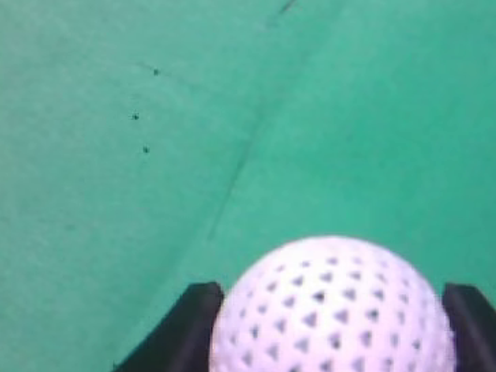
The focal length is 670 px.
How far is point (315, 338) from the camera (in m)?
0.093
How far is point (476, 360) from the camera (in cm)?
9.3
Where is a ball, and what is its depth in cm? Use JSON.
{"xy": [331, 352], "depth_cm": 9.2}
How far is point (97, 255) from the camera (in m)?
0.136
